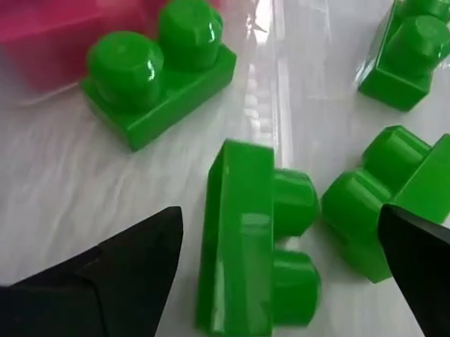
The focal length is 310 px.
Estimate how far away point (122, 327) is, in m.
0.07
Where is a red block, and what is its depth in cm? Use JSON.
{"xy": [45, 30], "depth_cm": 11.5}
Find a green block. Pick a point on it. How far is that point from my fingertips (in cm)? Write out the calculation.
Where the fingertips would meet: pixel (279, 227), depth ≈ 10.9 cm
Green block: pixel (150, 81), depth ≈ 11.3 cm
Forward = object depth - fingertip depth = 11.3 - 10.9 = 0.4 cm
Right of the fingertips ≈ -4.6 cm
Down from the fingertips ≈ -5.2 cm
Distance = √(forward² + right² + down²) = √(0.4² + (-4.6)² + (-5.2)²) = 7.0 cm
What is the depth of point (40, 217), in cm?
11.6
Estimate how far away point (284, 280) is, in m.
0.10
